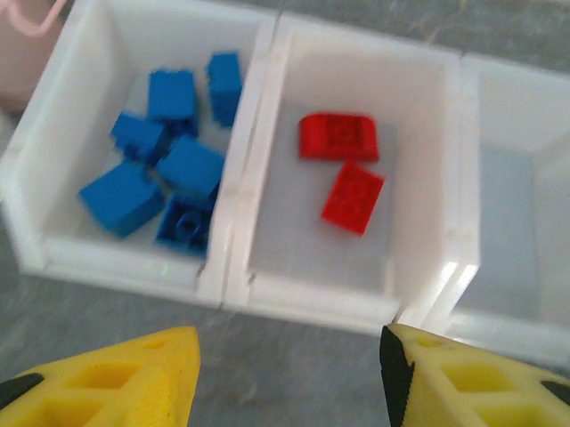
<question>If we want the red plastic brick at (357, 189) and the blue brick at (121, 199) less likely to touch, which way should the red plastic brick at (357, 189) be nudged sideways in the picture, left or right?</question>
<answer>right</answer>
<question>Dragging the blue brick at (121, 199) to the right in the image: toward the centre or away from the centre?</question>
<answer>toward the centre</answer>
